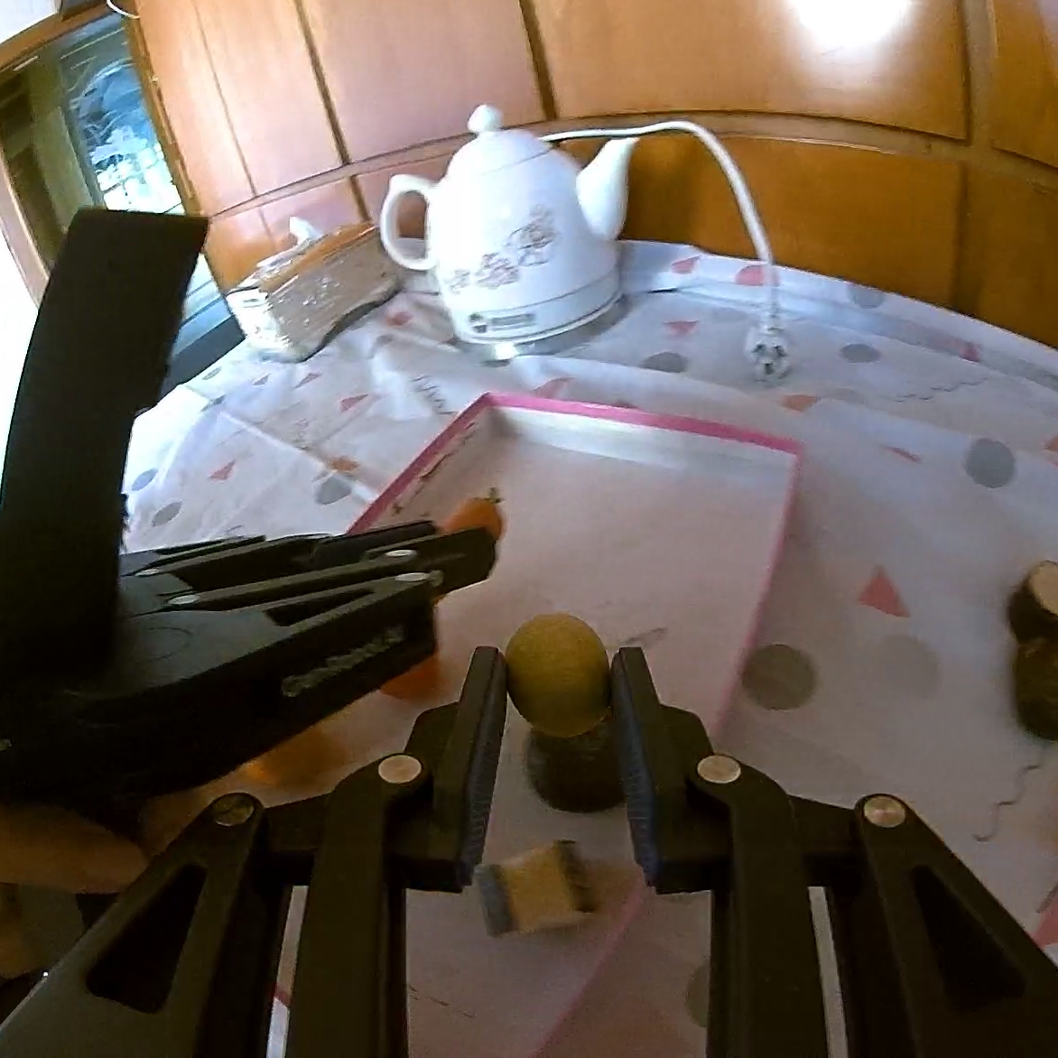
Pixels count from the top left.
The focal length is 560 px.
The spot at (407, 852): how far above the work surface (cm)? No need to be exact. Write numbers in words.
twelve centimetres
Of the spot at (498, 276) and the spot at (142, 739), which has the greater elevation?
the spot at (142, 739)
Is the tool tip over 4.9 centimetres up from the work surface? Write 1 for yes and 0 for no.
1
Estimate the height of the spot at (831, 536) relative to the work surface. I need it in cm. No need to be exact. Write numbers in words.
zero centimetres
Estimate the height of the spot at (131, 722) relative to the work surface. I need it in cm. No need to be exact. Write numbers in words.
fourteen centimetres
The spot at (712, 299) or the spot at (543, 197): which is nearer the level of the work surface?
the spot at (712, 299)
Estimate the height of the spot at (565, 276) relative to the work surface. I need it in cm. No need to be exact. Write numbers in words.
five centimetres
